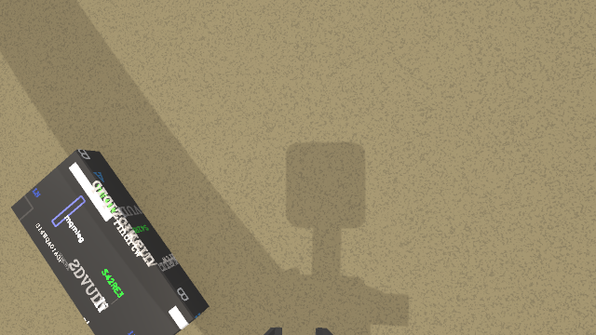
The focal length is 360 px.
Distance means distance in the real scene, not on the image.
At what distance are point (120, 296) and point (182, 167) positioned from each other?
3.23 inches

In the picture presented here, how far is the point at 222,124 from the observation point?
0.728 ft

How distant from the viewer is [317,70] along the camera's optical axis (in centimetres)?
21.4

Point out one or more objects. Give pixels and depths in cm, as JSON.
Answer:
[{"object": "box", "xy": [107, 251], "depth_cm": 20.8}]

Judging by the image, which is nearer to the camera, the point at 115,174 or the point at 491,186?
the point at 491,186

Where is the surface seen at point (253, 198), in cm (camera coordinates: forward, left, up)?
(21.8, 2.7, -1.9)

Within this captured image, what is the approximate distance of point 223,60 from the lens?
0.731 feet

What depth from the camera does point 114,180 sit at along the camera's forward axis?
0.23 metres

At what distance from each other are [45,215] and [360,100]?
20.1 centimetres

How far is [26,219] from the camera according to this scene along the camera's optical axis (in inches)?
8.53

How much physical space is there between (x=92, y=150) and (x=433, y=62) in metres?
0.22

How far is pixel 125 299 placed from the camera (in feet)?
0.67

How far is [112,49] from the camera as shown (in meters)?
0.23

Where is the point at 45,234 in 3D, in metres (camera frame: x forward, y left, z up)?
(0.214, 0.152, -0.041)

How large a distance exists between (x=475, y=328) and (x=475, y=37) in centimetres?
16.2

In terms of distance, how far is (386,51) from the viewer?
20.8 centimetres

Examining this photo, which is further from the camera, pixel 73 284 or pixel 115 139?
pixel 115 139

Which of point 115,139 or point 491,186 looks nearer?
point 491,186
